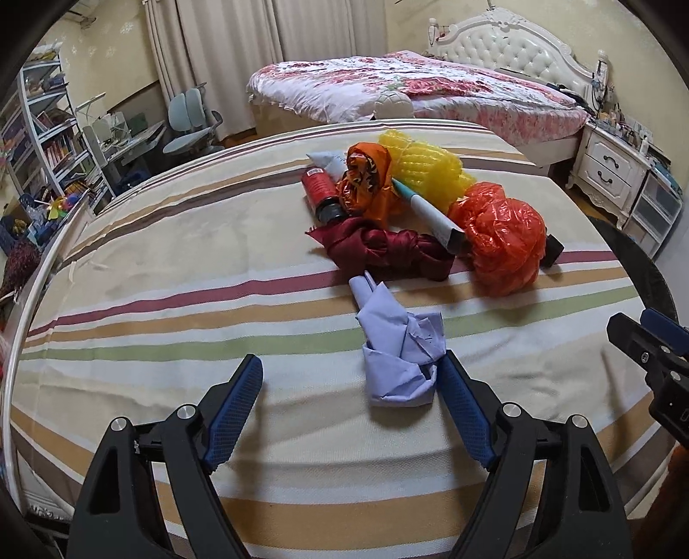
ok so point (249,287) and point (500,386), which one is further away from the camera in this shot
Point (249,287) is farther.
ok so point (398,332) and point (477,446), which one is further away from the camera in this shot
Point (398,332) is farther.
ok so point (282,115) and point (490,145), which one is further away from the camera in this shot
Point (282,115) is farther.
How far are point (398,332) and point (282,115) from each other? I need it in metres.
Looks like 1.266 m.
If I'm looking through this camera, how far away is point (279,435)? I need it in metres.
0.103 m or so.
